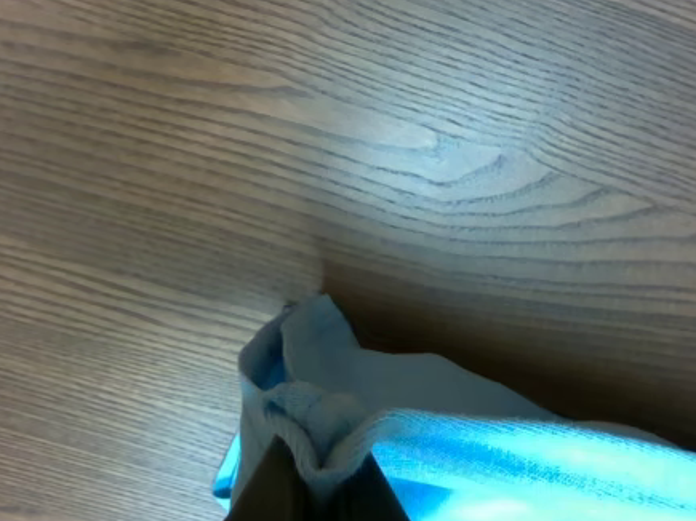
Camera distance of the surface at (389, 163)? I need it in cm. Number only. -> 28.2
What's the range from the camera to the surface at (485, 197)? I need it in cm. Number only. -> 29.1
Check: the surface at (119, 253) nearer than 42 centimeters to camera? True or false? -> true
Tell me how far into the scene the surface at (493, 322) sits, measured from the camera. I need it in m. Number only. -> 0.308
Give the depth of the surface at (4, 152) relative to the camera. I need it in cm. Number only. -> 26.1
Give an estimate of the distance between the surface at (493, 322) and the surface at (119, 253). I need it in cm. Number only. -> 21.6
